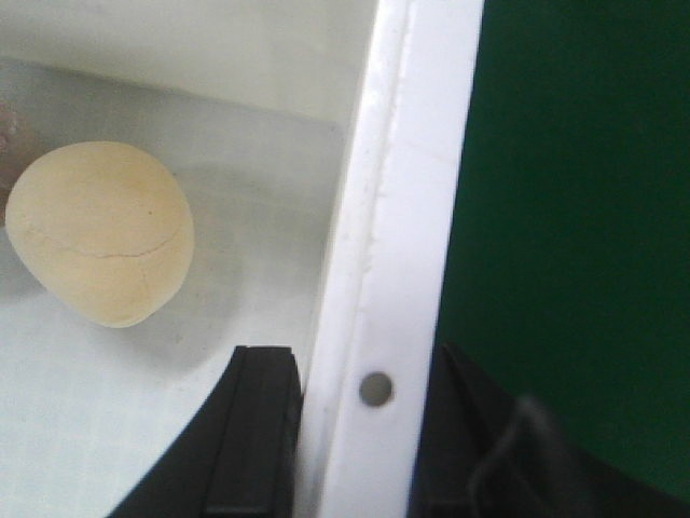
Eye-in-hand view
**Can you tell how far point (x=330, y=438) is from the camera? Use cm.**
8.1 centimetres

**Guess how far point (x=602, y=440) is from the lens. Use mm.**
327 millimetres

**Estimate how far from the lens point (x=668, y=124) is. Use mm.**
371 millimetres

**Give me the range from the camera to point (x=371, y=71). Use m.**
0.096 metres

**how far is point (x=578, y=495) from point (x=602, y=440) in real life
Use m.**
0.306 metres

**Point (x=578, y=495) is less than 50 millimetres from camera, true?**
no

